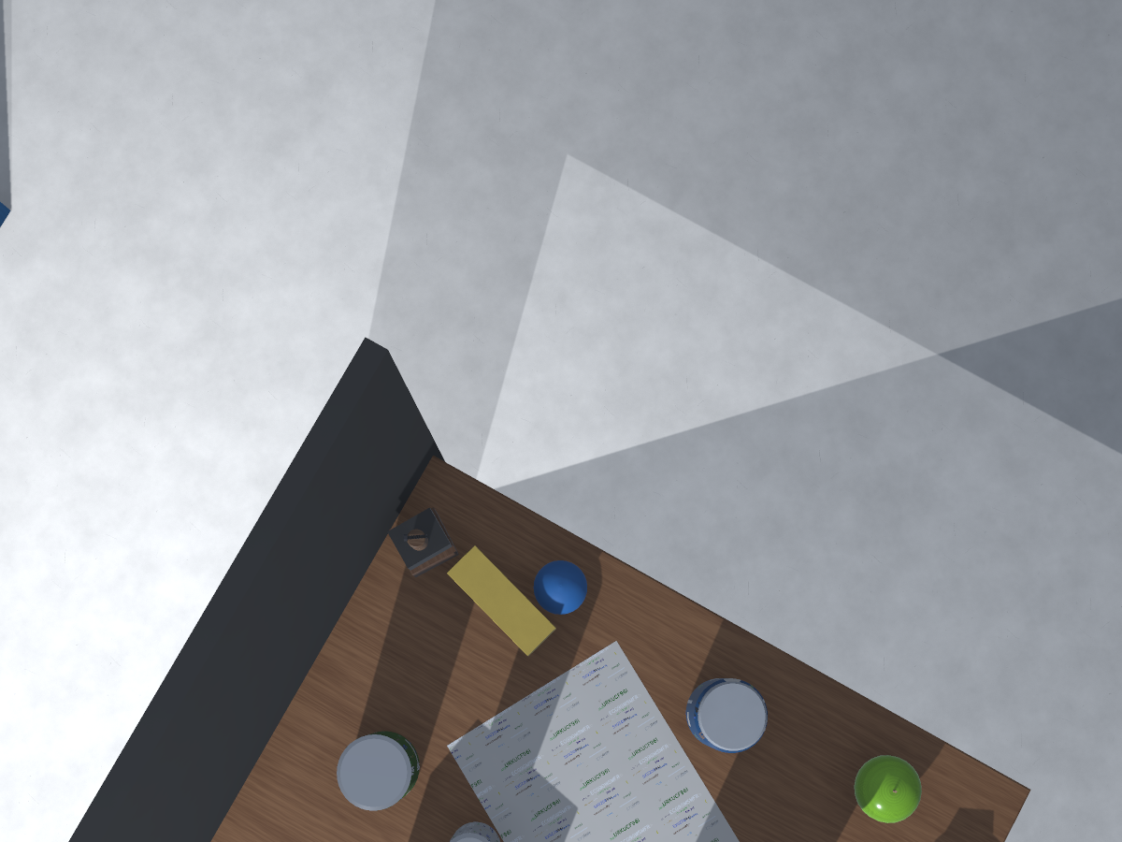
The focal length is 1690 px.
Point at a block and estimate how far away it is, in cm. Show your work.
Pixel: (427, 528)
Opposite edges: (399, 551), (441, 526)
Span in the image = sqrt((441 - 399)^2 + (551 - 526)^2) = 49 px
Real span: about 4.9 cm
Distance = focal length * real span / span in the image = 1690 * 4.9 / 49 = 169.0 cm
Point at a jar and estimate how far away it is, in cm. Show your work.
Pixel: (726, 715)
Opposite edges: (686, 715), (767, 715)
Span in the image = 767 - 686 = 81 px
Real span: about 8.3 cm
Distance = focal length * real span / span in the image = 1690 * 8.3 / 81 = 173.2 cm
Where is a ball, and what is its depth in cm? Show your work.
Pixel: (560, 587)
Opposite edges: (560, 560), (560, 614)
Span in the image = 614 - 560 = 54 px
Real span: about 5.5 cm
Distance = focal length * real span / span in the image = 1690 * 5.5 / 54 = 172.1 cm
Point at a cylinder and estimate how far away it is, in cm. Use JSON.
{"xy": [417, 543], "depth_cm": 168.1}
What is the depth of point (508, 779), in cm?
177.2
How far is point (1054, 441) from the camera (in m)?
2.488
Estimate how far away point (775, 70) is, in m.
2.572
